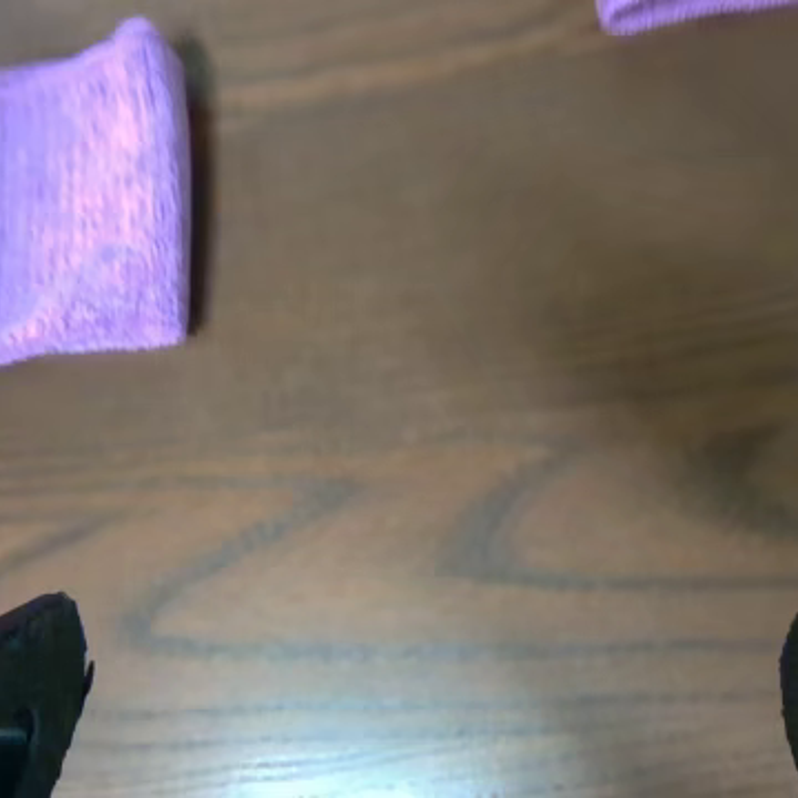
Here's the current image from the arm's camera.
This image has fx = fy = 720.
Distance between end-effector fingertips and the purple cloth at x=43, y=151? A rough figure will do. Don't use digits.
Thirty-four centimetres.
